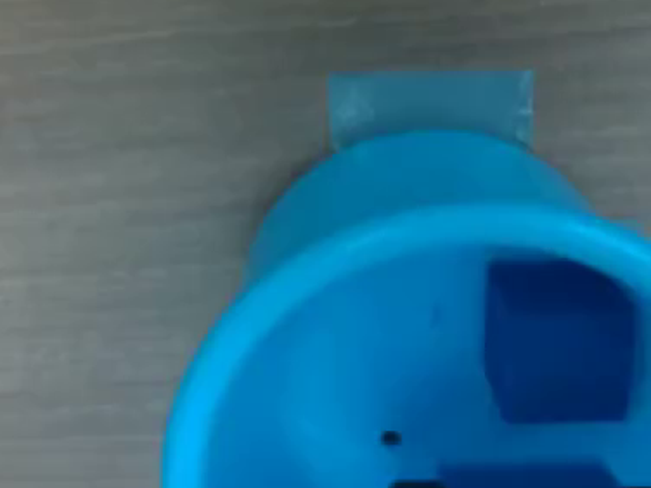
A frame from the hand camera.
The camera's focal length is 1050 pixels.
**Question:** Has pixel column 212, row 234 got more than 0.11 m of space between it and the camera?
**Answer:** Yes.

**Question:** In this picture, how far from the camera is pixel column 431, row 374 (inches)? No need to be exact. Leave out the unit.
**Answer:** 10

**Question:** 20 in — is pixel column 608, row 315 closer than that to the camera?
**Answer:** Yes.

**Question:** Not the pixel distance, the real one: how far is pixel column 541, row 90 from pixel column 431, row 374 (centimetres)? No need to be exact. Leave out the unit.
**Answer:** 7

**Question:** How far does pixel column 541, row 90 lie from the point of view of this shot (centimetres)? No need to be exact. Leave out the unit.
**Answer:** 23

